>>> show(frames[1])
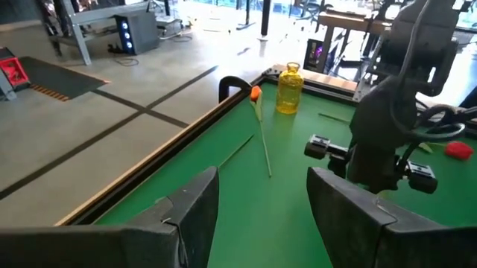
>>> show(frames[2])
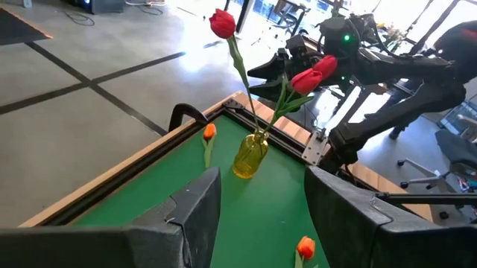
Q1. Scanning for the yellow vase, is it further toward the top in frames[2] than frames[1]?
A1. no

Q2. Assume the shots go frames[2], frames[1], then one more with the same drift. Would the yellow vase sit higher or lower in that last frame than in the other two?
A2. higher

